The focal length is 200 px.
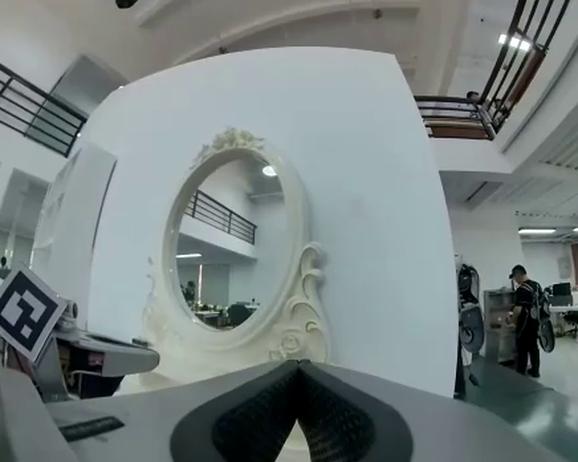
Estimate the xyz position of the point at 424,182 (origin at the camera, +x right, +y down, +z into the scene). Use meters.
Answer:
(0.367, -0.141, 0.478)

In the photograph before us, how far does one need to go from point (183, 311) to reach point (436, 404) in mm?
662

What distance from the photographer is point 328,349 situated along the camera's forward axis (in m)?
0.38

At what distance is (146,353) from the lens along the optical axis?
17.4cm

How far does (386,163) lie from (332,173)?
0.16 meters

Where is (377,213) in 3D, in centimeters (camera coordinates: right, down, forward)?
(22.7, -5.0, 49.2)

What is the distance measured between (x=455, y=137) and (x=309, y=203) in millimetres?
2908

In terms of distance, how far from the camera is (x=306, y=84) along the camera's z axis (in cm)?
69.7

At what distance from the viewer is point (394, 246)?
0.46 meters

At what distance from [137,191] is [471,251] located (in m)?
4.14

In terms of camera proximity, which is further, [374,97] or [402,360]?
[374,97]

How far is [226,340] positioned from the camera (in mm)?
458

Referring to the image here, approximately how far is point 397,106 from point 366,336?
2.330ft

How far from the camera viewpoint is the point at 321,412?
73 mm

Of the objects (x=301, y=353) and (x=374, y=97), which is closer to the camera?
(x=301, y=353)

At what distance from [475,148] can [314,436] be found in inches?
120.51

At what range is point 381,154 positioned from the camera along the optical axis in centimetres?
53.4

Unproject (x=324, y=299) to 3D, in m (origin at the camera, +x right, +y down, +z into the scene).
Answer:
(0.086, 0.168, 0.467)

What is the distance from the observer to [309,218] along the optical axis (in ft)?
1.78

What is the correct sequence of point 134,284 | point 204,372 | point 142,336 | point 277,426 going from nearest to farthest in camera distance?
1. point 277,426
2. point 204,372
3. point 142,336
4. point 134,284

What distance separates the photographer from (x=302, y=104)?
0.66 m

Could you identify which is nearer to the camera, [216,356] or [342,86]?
[216,356]

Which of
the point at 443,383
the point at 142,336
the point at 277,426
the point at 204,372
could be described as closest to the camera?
the point at 277,426
